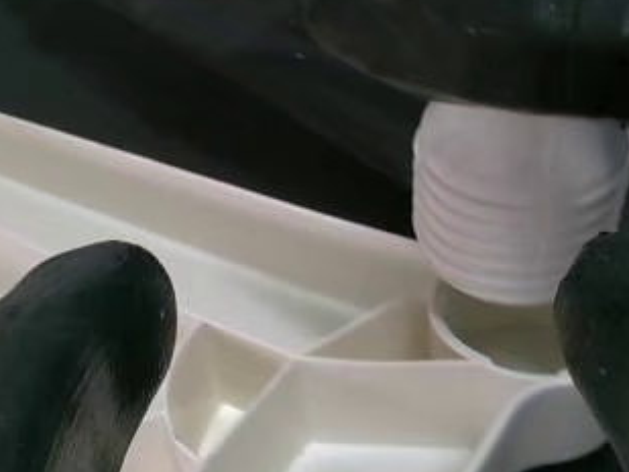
Q1. Compared to pixel <383, 296>, how much farther from the lens is pixel <231, 98>? (Unit: meters)
A1. 0.124 m

Q2. Pixel <290, 112> is how far from the camera? (Unit: meters)
A2. 0.350 m

Q3. Say whether pixel <526, 409> sits closer to the lens than pixel <194, 210> does. Return a boolean.
A3. true

